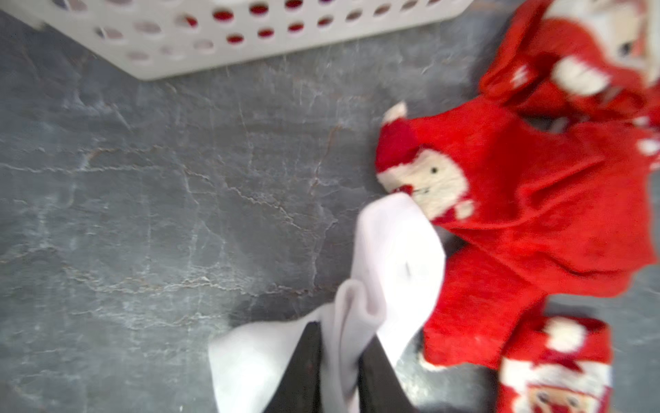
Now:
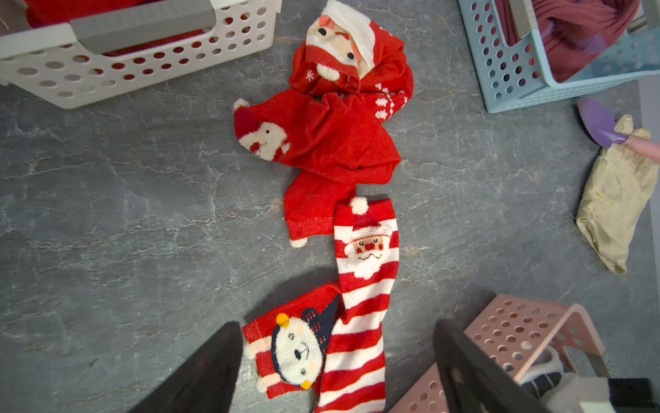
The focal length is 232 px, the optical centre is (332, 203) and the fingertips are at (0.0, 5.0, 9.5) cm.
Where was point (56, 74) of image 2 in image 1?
[124, 19]
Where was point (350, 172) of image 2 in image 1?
[572, 277]
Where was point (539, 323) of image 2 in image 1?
out of view
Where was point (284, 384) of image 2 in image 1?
out of view
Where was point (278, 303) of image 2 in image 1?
out of view
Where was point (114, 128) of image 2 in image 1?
[199, 119]
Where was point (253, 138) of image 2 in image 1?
[405, 176]
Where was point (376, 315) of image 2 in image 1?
out of view
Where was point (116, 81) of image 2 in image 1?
[215, 44]
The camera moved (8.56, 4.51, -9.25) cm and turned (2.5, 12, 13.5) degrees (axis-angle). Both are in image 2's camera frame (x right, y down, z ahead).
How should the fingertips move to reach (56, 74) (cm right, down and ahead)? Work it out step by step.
In image 1: (124, 19)
Lens distortion: small
With the camera's turn undone = (124, 19) rotated by (-2.5, -12, -13.5) degrees = (-27, 59)
Parallax in x = -27 − 56 = -83 px
Pixels from centre = -27 − 332 = -359 px
Depth = (focal length × move right − pixels from centre × move ahead) / parallax = (232 × 8.56 − (-359) × (-9.25)) / (-83) = (1985.92 − 3320.75) / (-83) = -1334.83 / (-83) = 16.1 cm
Right of the camera ≈ -19.2 cm
Down from the camera ≈ -8.4 cm
From the fingertips = (right, down, depth) − fingertips = (-19.2, -8.4, 16.1) − (0.0, 5.0, 9.5) = (-19.2, -13.4, 6.6) cm
If I closed now, would that point be between the fingertips? no
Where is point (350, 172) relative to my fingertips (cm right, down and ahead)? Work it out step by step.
In image 1: (572, 277)
Lens distortion: small
With the camera's turn undone = (572, 277) rotated by (-2.5, -12, -13.5) degrees = (499, 231)
Parallax in x = 499 − 350 = 149 px
Pixels from centre = 499 − 332 = 167 px
Depth = (focal length × move right − pixels from centre × move ahead) / parallax = (232 × 8.56 − 167 × (-9.25)) / 149 = (1985.92 − (-1544.75)) / 149 = 3530.67 / 149 = 23.7 cm
Right of the camera ≈ 1.9 cm
Down from the camera ≈ -3.0 cm
From the fingertips = (right, down, depth) − fingertips = (1.9, -3.0, 23.7) − (0.0, 5.0, 9.5) = (1.9, -8.0, 14.2) cm
If I closed now, would that point be between the fingertips? no
